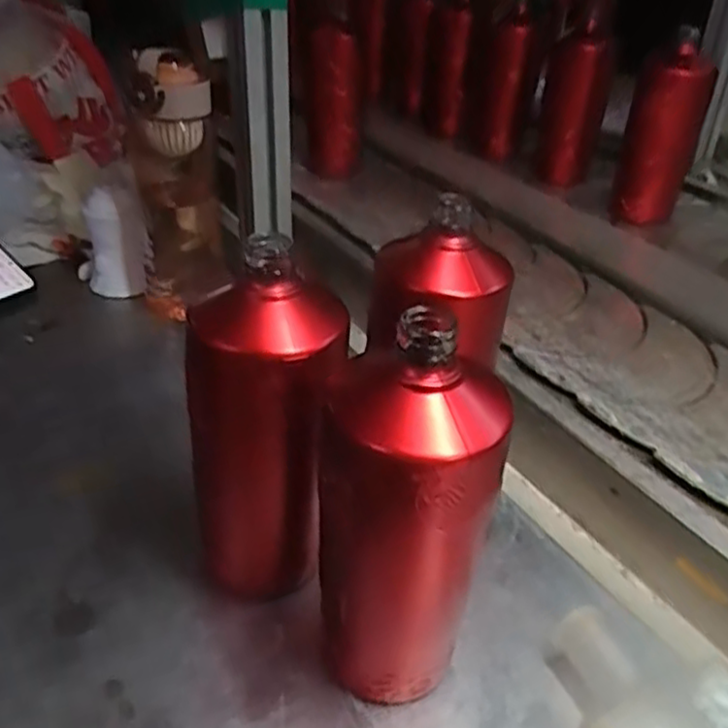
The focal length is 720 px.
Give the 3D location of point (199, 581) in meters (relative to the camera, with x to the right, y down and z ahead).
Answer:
(-0.097, 0.128, 0.425)

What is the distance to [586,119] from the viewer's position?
3.271 feet

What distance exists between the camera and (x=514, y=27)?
1059 mm

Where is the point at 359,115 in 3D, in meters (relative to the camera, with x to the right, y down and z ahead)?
(-0.006, -0.365, 1.056)

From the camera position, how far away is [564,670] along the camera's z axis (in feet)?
1.366

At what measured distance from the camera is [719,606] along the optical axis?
461mm

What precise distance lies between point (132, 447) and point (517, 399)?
28.6 cm

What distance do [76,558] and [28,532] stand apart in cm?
4.2

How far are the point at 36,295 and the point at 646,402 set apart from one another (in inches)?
22.19

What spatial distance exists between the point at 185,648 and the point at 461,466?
207 mm

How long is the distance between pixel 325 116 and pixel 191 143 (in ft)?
1.467

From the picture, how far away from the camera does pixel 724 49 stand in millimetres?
1044

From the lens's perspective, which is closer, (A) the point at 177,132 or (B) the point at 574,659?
(B) the point at 574,659

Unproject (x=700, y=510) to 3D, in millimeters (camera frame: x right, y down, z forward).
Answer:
(221, 96, 474)

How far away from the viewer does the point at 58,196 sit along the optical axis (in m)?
0.698

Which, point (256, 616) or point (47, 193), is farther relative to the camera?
point (47, 193)

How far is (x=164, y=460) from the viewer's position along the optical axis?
49.6 centimetres

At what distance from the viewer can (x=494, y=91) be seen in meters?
1.145

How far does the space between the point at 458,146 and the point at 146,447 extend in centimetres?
89.0

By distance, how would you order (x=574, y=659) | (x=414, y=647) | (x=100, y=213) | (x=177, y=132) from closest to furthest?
(x=414, y=647)
(x=574, y=659)
(x=177, y=132)
(x=100, y=213)

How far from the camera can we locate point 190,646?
1.292 ft

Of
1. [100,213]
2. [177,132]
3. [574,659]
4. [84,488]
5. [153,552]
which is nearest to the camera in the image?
[574,659]

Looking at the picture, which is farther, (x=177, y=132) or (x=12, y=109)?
(x=12, y=109)
